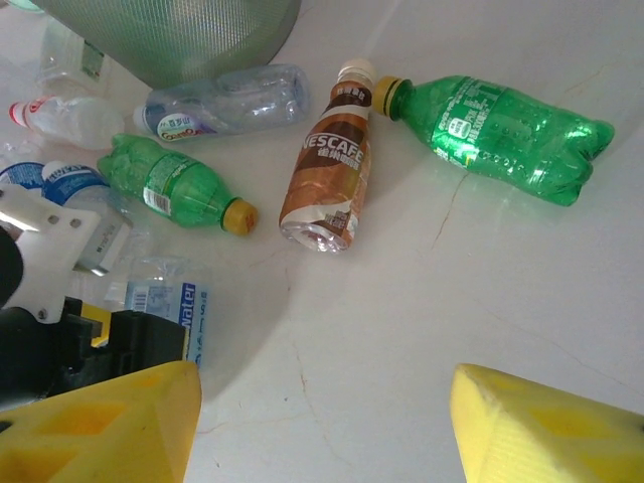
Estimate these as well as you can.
If grasping right here misses the yellow cap at x=238, y=217, should the retry be further to the right or left in the camera view? Left.
In the camera image, the yellow cap at x=238, y=217 is present on which side of the green bottle at x=503, y=126: left or right? Left.
If the robot grabbed at the view's centre and missed the green bottle at x=503, y=126, which way should the next attempt move, right or left? Right.
